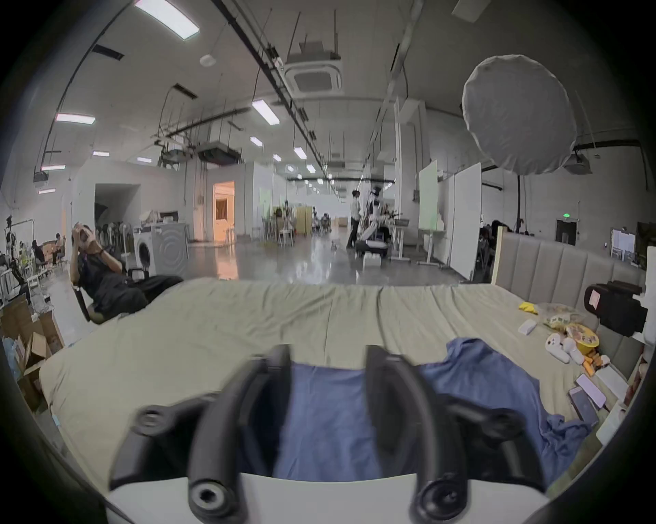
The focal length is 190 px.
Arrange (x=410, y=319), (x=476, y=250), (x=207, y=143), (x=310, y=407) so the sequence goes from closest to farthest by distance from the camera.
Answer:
1. (x=310, y=407)
2. (x=410, y=319)
3. (x=476, y=250)
4. (x=207, y=143)

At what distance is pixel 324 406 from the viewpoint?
0.32 meters

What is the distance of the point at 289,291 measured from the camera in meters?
0.93

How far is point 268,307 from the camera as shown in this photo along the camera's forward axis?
0.75 meters

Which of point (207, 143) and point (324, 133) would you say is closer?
point (207, 143)

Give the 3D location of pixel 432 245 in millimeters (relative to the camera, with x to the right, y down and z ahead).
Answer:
(2408, -411, 4075)

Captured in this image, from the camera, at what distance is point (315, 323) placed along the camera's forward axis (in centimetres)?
65.0

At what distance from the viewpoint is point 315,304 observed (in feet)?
2.61

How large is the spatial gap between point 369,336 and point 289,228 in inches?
239.93

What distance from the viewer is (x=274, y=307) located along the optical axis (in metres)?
0.75

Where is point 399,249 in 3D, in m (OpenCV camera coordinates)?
(1.523, -0.277, 3.962)

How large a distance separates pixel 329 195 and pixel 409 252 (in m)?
4.05

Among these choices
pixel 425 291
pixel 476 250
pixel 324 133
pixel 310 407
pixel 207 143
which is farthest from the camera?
pixel 324 133

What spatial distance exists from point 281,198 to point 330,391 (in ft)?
25.91

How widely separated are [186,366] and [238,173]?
758.0cm

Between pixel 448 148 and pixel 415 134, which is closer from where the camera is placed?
pixel 415 134

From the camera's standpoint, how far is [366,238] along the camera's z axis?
415.2cm

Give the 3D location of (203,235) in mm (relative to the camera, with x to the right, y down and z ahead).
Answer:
(-4836, -1046, 6498)

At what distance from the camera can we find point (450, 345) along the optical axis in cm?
47.0

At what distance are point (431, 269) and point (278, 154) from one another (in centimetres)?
726.8

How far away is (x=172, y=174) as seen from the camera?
520.2cm

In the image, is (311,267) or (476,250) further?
(311,267)

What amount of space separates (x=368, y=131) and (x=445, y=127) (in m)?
2.93
